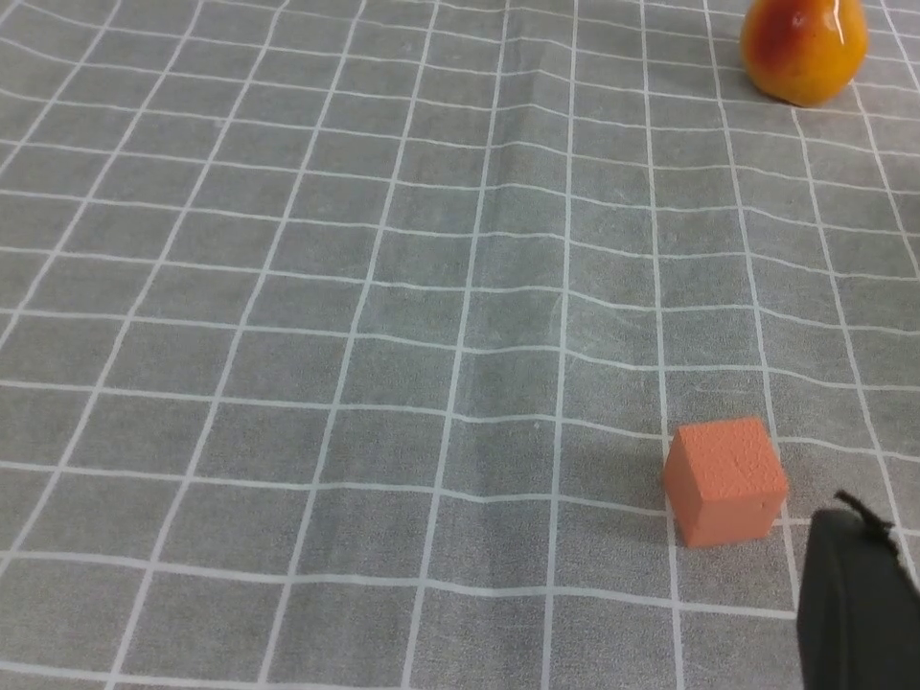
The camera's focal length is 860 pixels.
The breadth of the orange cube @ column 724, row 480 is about 4.8 centimeters.
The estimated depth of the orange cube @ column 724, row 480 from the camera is 32.6 centimeters.
